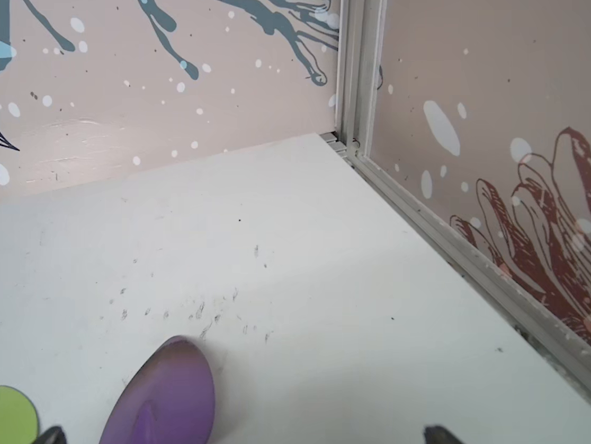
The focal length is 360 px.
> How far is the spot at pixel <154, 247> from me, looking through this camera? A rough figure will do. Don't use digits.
Thirty-one centimetres
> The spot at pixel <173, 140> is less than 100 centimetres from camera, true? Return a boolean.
True
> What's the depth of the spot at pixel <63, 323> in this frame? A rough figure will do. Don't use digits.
Twenty-four centimetres
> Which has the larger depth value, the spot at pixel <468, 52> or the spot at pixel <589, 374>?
The spot at pixel <468, 52>
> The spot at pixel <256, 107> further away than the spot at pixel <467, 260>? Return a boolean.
True
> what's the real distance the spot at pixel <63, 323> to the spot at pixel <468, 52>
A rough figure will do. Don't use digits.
Forty-two centimetres
